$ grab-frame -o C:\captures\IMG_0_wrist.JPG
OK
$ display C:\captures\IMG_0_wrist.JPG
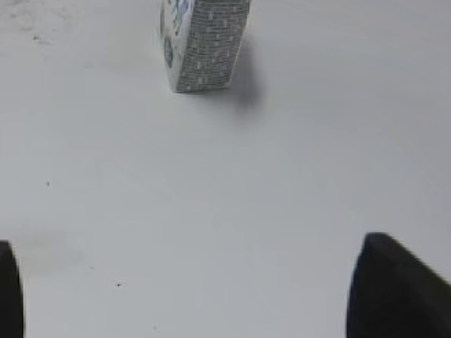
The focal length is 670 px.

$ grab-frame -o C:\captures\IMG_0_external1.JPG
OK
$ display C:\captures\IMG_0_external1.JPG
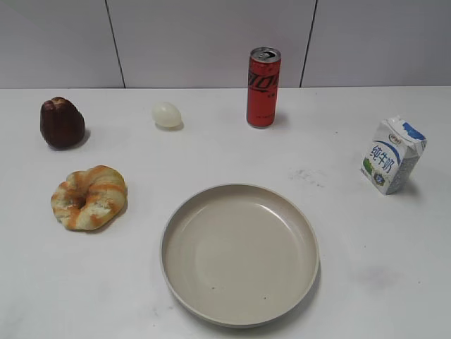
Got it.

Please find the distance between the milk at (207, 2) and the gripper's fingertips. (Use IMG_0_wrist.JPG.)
approx. 288 millimeters
